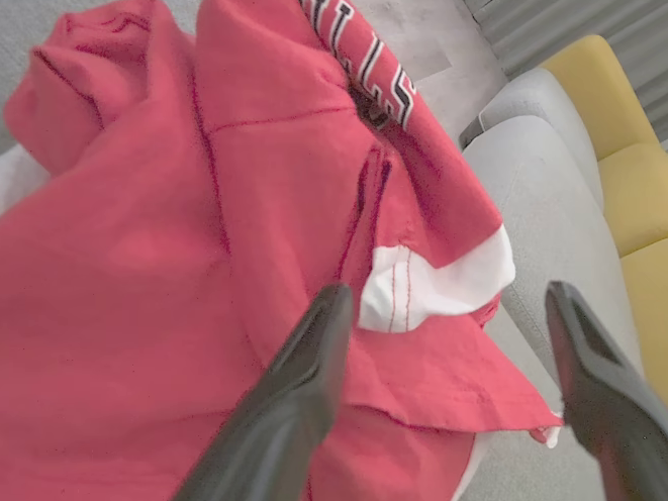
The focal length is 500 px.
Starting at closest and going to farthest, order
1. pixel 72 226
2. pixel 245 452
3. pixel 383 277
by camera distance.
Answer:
1. pixel 245 452
2. pixel 72 226
3. pixel 383 277

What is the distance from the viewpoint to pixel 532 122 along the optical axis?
1.326 meters

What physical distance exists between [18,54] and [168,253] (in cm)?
11.1

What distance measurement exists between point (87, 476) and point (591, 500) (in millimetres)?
379

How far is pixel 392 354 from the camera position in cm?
17.5

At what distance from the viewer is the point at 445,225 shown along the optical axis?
165 mm

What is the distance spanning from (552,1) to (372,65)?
3491mm

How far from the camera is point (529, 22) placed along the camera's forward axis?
3.064 metres

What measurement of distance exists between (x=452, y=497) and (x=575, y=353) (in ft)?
0.467

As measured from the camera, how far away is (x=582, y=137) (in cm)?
202.6

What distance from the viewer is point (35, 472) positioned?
135 mm

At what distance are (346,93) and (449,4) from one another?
2940 mm

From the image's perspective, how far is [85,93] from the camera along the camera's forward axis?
0.134 meters

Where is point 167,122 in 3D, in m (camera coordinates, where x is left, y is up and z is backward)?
(0.041, 0.032, -0.136)

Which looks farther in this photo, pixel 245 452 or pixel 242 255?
pixel 242 255

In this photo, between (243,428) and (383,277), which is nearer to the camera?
(243,428)

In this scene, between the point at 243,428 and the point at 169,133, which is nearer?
the point at 243,428

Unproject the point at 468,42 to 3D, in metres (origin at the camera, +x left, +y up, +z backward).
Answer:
(-0.739, 1.164, -2.678)

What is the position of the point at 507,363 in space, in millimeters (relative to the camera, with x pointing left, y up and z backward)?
(-76, -50, -209)

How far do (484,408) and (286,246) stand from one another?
0.347ft

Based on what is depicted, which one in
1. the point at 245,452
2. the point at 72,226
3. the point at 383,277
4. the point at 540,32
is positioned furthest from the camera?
the point at 540,32

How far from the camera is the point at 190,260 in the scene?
0.493 feet

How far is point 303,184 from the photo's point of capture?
14.2 cm
